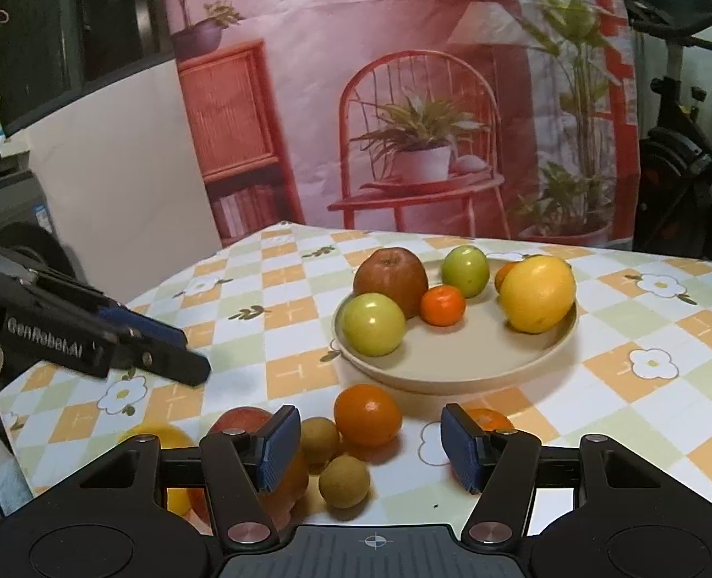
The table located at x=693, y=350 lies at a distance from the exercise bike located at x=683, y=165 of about 41.7 inches.
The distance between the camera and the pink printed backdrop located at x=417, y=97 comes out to 35.4 inches.
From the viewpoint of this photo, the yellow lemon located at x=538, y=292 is 10.8 inches away.
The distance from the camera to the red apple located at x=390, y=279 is 12.9 inches.
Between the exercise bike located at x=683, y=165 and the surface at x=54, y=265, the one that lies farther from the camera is the surface at x=54, y=265.
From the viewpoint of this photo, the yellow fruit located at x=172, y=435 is 7.7 inches away.
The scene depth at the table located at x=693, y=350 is 9.2 inches.
